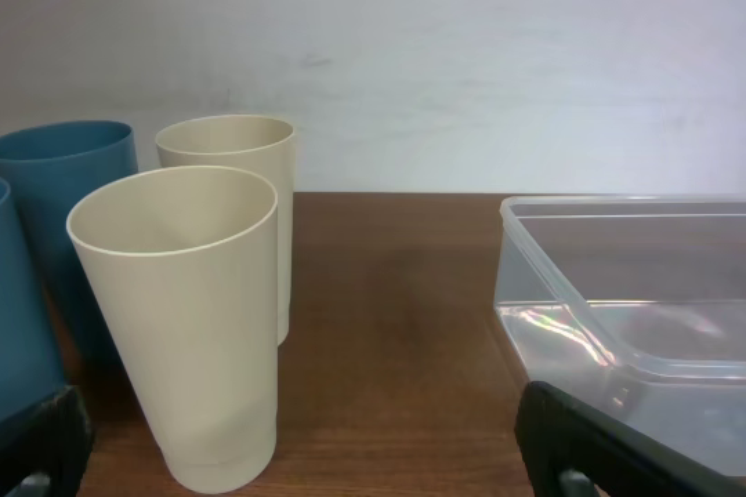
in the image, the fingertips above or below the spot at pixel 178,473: Above
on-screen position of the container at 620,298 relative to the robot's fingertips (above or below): Above
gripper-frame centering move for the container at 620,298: Right 28 centimeters and down 14 centimeters
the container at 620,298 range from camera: 39 centimeters
